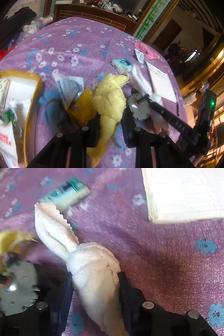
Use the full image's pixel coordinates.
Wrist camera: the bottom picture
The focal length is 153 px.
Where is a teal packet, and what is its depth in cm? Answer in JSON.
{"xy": [68, 193], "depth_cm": 22.3}
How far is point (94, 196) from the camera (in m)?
0.225
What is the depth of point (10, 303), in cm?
11.3
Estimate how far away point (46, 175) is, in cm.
34.7
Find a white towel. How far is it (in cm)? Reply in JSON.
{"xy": [93, 270], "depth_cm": 11.0}
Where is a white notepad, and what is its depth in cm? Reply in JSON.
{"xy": [195, 181], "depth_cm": 17.2}
